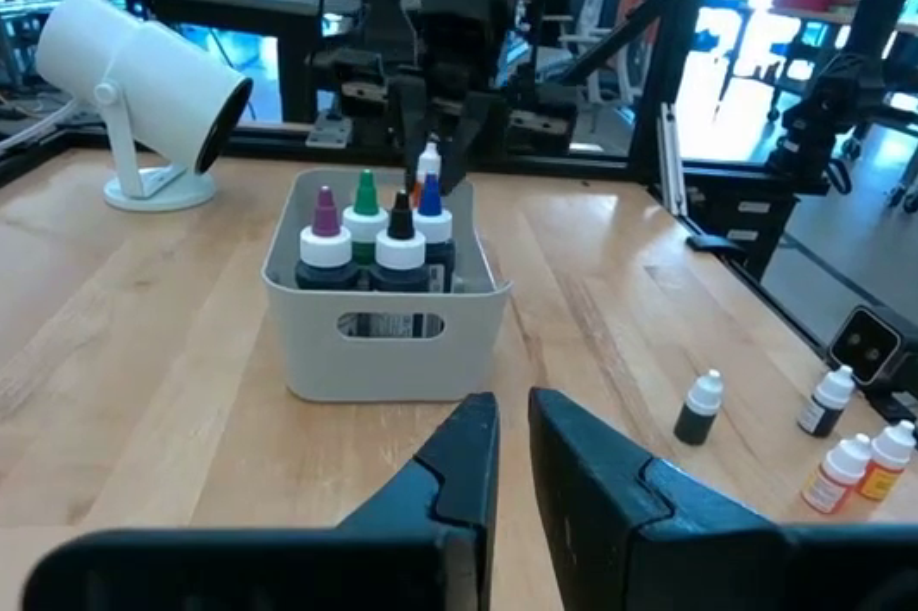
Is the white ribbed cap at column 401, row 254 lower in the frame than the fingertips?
No.
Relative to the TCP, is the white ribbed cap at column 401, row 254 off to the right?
No.
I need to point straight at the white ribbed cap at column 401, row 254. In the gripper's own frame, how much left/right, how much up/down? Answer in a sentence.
The in-plane displacement from the gripper axis to the white ribbed cap at column 401, row 254 amounts to 4.0cm left and 2.1cm down.
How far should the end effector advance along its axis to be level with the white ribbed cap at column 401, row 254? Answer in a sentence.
Projected onto the approach axis, the distance from the fingertips to the white ribbed cap at column 401, row 254 comes to 19.5cm.
